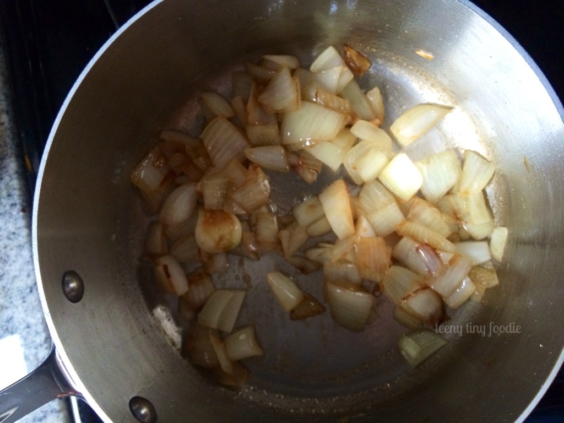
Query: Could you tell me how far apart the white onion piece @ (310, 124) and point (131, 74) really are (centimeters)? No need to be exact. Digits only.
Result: 8
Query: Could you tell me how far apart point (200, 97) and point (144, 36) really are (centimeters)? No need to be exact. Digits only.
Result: 5
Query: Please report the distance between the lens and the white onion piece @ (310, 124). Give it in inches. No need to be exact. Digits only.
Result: 11
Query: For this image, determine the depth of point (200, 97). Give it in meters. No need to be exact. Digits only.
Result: 0.31
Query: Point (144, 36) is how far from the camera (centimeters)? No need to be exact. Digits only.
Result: 26
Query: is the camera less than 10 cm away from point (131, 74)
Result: No
